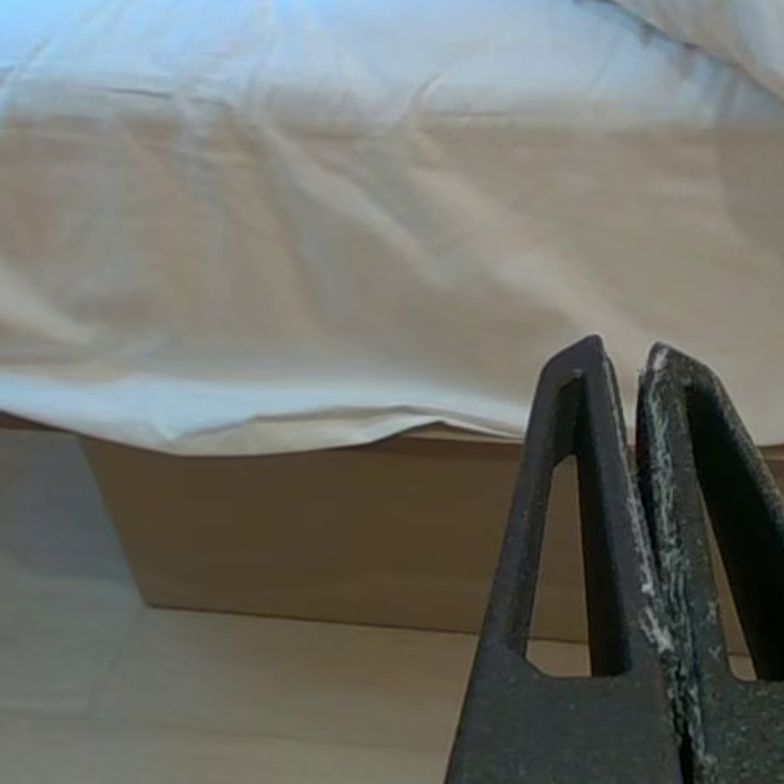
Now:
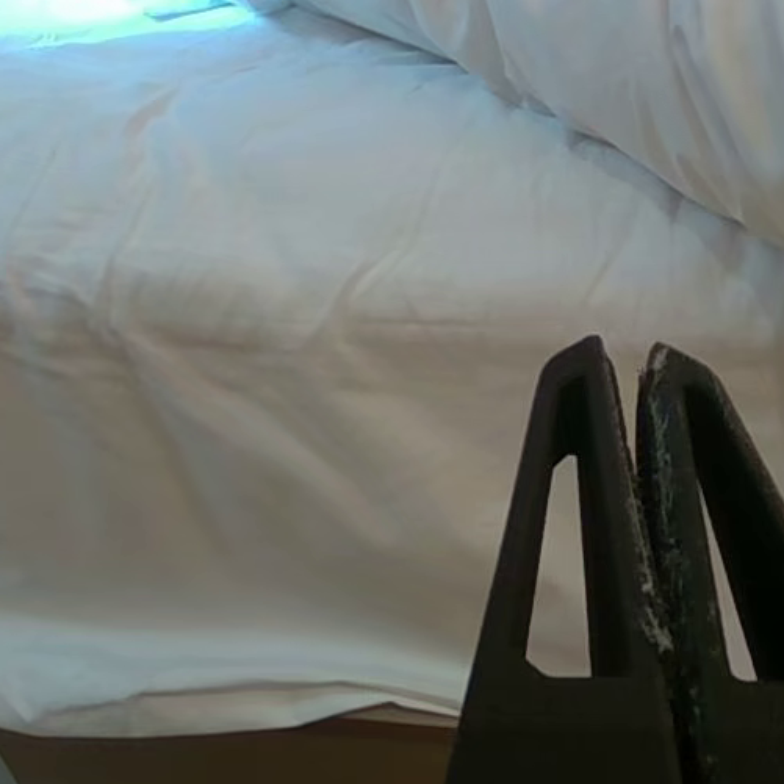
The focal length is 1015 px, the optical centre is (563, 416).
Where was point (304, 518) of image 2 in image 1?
[382, 272]
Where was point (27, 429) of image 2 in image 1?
[182, 210]
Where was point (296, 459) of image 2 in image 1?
[379, 223]
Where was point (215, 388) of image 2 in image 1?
[323, 170]
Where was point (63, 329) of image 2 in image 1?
[216, 127]
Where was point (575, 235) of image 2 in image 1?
[577, 56]
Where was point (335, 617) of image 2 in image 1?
[402, 355]
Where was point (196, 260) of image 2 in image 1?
[313, 75]
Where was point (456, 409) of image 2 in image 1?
[494, 180]
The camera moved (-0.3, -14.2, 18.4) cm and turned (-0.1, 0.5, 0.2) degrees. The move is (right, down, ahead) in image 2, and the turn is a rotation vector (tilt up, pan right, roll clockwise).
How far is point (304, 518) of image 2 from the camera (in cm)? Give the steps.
In image 1: (382, 272)
Lens distortion: small
Corrected for the turn = (382, 272) rotated by (0.1, -0.5, -0.2) degrees = (372, 271)
Parallax in y = 271 - 518 = -247 px
Pixels from centre = 271 - 416 = -145 px
Depth = (focal length × move down - pixels from centre × move ahead) / parallax = (1015 × (-14.2) - (-145) × 18.4) / (-247) = (-14413 - (-2668)) / (-247) = -11745 / (-247) = 47.6 cm
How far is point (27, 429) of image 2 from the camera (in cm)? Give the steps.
In image 1: (182, 210)
Lens distortion: small
Corrected for the turn = (182, 210) rotated by (0.1, -0.5, -0.2) degrees = (171, 209)
Parallax in y = 209 - 429 = -220 px
Pixels from centre = 209 - 416 = -207 px
Depth = (focal length × move down - pixels from centre × move ahead) / parallax = (1015 × (-14.2) - (-207) × 18.4) / (-220) = (-14413 - (-3808.8)) / (-220) = -10604.2 / (-220) = 48.2 cm
